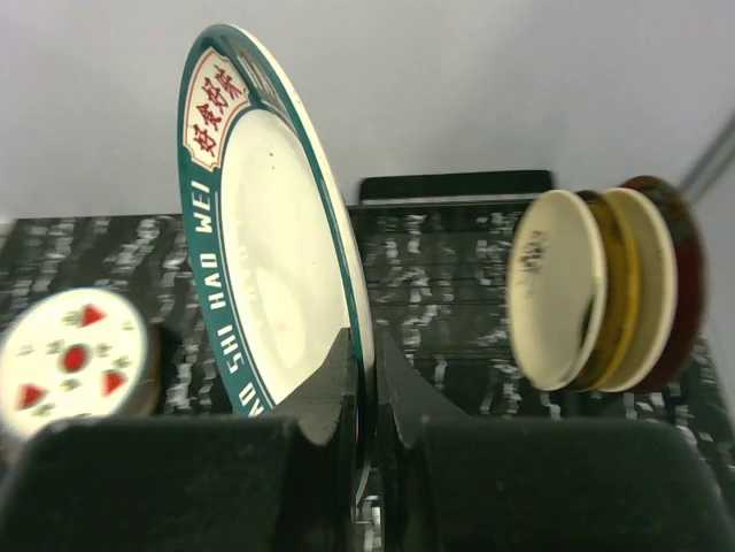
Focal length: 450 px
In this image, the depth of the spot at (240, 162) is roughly 218 mm.
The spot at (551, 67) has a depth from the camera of 501 mm.
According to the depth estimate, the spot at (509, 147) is 610 mm from the camera.
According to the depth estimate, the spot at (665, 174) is 641 mm from the camera.
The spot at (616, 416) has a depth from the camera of 550 mm.
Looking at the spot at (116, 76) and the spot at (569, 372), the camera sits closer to the spot at (569, 372).
